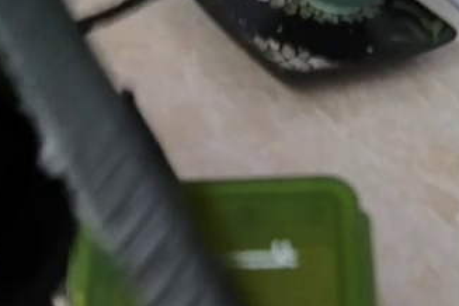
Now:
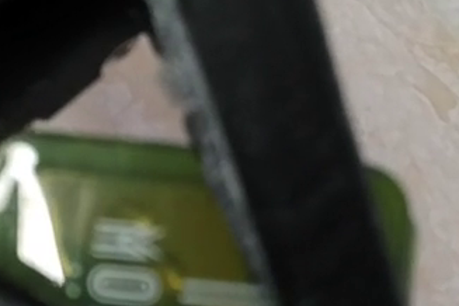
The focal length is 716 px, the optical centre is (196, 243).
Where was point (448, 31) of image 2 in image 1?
[442, 145]
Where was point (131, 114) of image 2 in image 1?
hidden
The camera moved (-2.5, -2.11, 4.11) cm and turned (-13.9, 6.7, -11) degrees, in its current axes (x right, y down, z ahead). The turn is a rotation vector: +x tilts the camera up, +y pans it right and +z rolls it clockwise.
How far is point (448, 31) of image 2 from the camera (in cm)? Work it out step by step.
Match in image 1: (442, 145)
Lens distortion: too large to triangulate
Estimated depth: about 45.4 cm
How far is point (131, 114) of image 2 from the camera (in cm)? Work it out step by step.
Match in image 1: hidden, so can't triangulate
Estimated depth: about 33.9 cm
